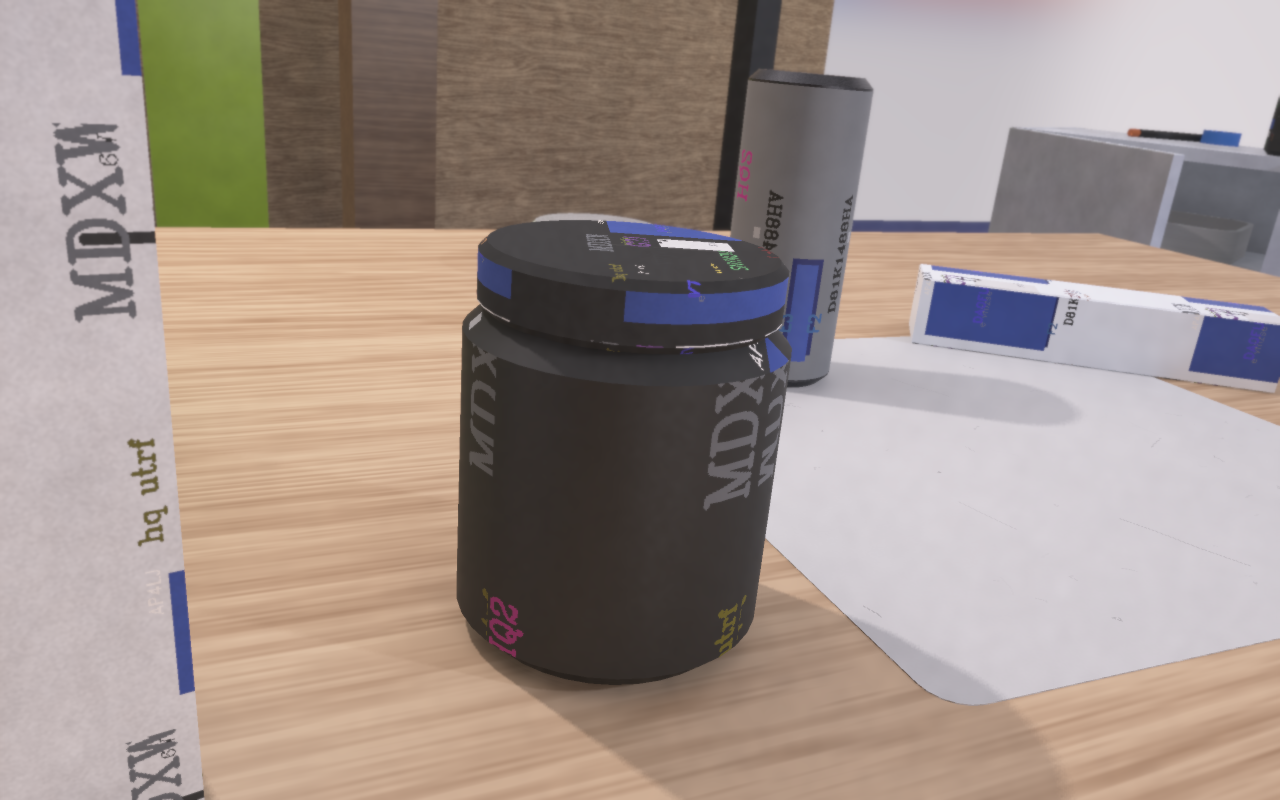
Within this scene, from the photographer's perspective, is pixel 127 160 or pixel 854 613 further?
pixel 854 613

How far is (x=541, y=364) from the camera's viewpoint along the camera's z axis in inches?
7.60

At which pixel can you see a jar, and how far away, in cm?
(618, 445), 19.4 cm

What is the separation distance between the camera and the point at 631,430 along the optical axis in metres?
0.192

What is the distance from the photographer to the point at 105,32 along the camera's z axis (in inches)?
4.85

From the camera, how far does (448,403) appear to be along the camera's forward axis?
380 millimetres

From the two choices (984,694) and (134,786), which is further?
(984,694)

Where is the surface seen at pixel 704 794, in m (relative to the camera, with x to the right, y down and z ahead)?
(0.013, 0.078, 0.190)

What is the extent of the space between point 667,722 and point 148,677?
0.105 metres

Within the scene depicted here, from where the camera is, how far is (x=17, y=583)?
0.455 ft

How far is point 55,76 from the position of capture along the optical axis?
4.79 inches

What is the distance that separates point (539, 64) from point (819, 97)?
3546 millimetres

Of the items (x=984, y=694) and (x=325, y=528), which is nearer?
(x=984, y=694)

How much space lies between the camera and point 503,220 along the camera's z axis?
378.7cm

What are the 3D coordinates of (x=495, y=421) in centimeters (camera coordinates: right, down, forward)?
(-3.1, 0.5, 20.3)

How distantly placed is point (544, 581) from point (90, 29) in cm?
13.1

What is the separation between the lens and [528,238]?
217 mm

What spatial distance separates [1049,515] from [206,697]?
0.264 m
